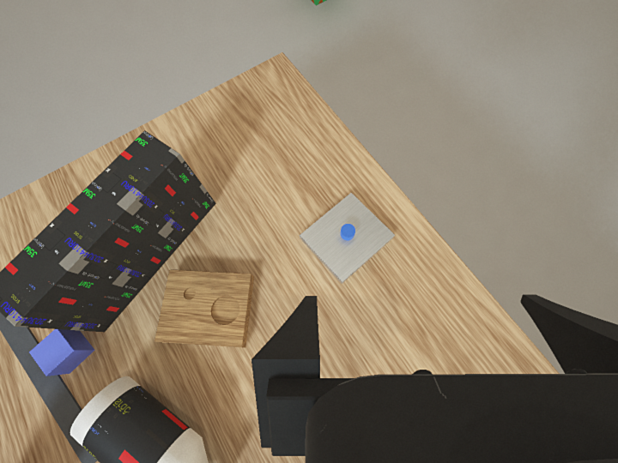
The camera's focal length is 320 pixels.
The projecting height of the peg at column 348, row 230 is 0.011 m.
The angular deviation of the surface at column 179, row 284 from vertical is 90 degrees.
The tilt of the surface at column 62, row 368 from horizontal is 89 degrees.
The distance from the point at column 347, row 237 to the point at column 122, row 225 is 0.215 m.
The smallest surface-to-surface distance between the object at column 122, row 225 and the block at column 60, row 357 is 0.014 m.
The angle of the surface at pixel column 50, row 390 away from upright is 90 degrees.
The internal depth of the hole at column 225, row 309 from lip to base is 0.004 m.
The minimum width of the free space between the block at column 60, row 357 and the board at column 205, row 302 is 0.070 m.
